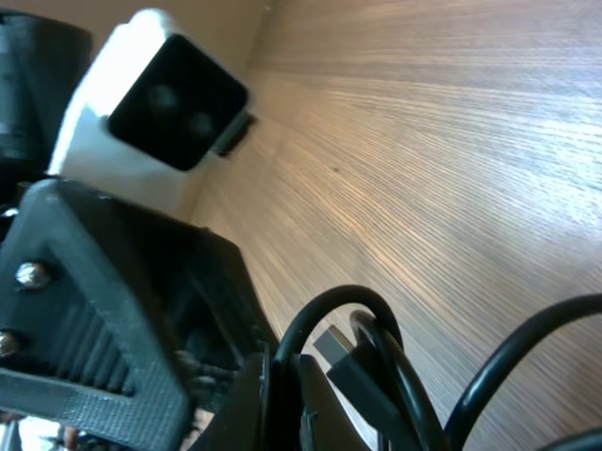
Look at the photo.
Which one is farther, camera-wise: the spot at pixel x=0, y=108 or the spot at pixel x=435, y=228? The spot at pixel x=435, y=228.
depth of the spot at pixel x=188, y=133 5.7 in.
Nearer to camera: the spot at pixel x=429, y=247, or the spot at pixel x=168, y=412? The spot at pixel x=168, y=412.
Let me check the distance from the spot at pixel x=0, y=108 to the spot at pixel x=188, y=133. 3.9 in.
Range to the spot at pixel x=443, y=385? 9.3 in.
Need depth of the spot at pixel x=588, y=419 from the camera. 6.9 in.
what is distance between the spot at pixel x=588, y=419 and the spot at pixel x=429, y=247 4.8 in.
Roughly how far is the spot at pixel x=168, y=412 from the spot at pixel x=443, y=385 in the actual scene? 7.7 in.
